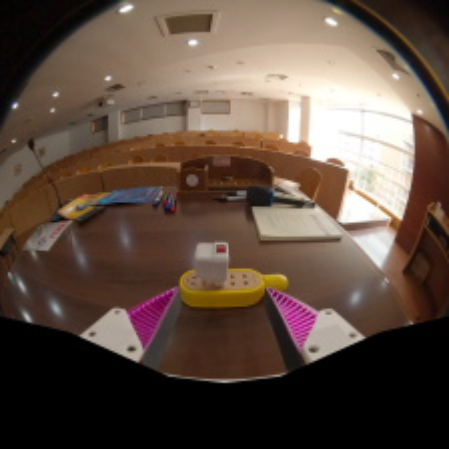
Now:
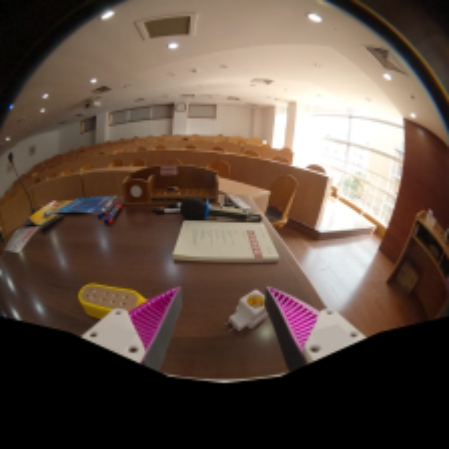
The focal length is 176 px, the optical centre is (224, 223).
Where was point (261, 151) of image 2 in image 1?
[280, 145]
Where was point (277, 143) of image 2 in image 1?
[293, 137]
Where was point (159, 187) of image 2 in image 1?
[212, 177]
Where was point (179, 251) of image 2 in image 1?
[264, 232]
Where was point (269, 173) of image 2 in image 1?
[292, 166]
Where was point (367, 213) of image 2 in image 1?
[383, 205]
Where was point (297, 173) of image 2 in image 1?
[321, 167]
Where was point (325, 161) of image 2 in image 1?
[342, 154]
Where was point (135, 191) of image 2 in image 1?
[191, 180]
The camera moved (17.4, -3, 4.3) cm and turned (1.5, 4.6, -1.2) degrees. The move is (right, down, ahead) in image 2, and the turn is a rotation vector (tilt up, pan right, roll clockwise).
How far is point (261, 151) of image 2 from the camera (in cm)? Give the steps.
Match in image 1: (280, 145)
Lens distortion: too large to triangulate
Estimated depth ≈ 347.7 cm
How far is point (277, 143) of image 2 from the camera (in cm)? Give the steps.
Match in image 1: (293, 137)
Lens distortion: too large to triangulate
Estimated depth ≈ 571.5 cm
